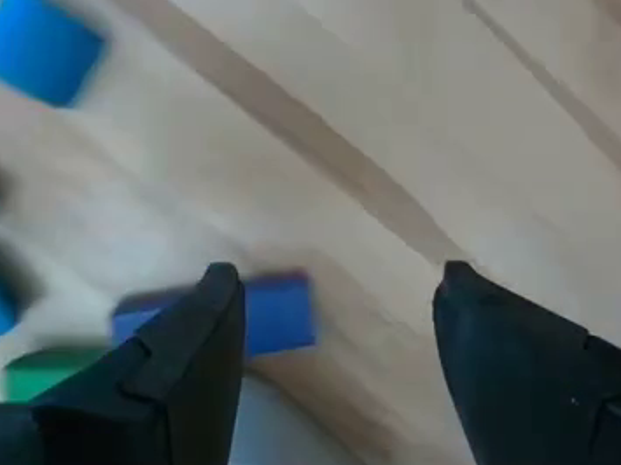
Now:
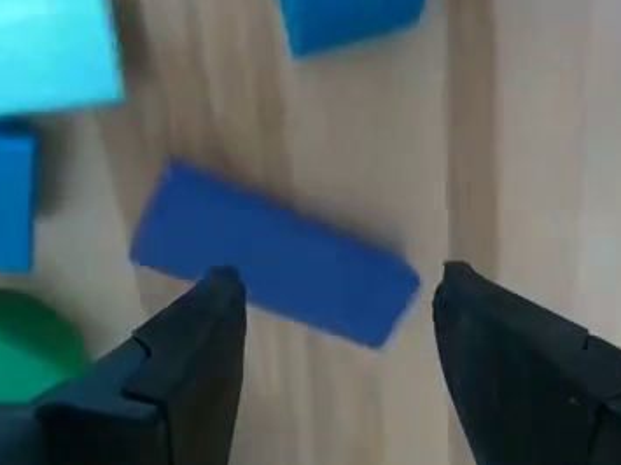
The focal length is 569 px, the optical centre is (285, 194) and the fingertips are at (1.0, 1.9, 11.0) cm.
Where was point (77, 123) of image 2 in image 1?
[7, 240]
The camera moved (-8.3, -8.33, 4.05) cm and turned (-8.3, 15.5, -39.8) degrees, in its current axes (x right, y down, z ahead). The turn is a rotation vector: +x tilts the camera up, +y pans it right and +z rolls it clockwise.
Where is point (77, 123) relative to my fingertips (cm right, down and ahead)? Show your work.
In image 1: (7, 240)
Lens distortion: small
Without the rotation = (7, 240) rotated by (8.3, -15.5, 39.8) degrees = (-140, -126)
Parallax in y = -126 − 123 = -249 px
Pixels from centre = -126 − 194 = -320 px
Depth = (focal length × move down − pixels from centre × move ahead) ÷ parallax = (569 × (-8.33) − (-320) × 4.05) ÷ (-249) = (-4739.77 − (-1296)) ÷ (-249) = -3443.77 ÷ (-249) = 13.8 cm
Right of the camera = (x − centre x) × depth ÷ focal length = (77 − 285) × 13.8 ÷ 569 = -5.0 cm
Down from the camera = (y − centre y) × depth ÷ focal length = (123 − 194) × 13.8 ÷ 569 = -1.7 cm
From the fingertips = (right, down, depth) − fingertips = (-5.0, -1.7, 13.8) − (1.0, 1.9, 11.0) = (-6.0, -3.6, 2.8) cm
Between the fingers? no
